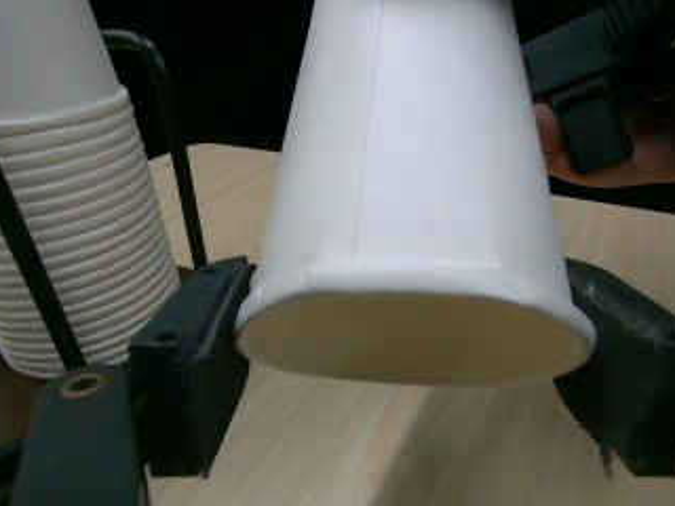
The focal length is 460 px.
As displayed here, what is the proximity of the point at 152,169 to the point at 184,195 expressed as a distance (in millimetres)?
270

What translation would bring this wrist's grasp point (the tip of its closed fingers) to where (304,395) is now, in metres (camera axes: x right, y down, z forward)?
(-0.028, 0.050, 0.074)

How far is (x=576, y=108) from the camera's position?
0.144m

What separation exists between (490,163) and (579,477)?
0.443ft

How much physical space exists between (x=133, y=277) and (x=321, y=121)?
0.136 meters

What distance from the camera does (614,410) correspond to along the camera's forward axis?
6.8 centimetres

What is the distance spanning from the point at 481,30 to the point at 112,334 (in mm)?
167

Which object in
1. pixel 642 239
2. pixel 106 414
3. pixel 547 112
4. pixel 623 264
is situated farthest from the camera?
pixel 642 239

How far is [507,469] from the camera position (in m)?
0.153

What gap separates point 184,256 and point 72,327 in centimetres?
12.2

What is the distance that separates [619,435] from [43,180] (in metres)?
0.166

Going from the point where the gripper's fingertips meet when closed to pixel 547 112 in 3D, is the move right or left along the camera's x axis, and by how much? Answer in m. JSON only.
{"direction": "right", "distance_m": 0.055}

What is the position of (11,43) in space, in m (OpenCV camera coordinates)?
(-0.094, -0.061, 0.136)

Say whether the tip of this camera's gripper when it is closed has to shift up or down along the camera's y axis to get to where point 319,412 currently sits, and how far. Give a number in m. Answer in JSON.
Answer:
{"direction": "down", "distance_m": 0.055}

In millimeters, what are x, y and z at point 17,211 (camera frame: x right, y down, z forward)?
(-92, -12, 136)

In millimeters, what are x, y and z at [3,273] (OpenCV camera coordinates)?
(-113, 7, 159)

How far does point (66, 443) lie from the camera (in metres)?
0.055

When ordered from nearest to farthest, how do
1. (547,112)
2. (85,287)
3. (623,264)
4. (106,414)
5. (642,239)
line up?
1. (106,414)
2. (547,112)
3. (85,287)
4. (623,264)
5. (642,239)

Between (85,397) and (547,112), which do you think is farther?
(547,112)

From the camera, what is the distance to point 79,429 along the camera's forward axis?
5.8 centimetres

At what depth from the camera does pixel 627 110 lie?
0.149 meters

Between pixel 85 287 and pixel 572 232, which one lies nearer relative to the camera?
pixel 85 287

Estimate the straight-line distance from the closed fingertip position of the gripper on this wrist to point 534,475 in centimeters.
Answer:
9.3

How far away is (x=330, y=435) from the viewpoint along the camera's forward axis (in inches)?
6.68

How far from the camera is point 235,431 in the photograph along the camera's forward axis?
6.82 inches

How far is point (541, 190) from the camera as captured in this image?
0.233 feet
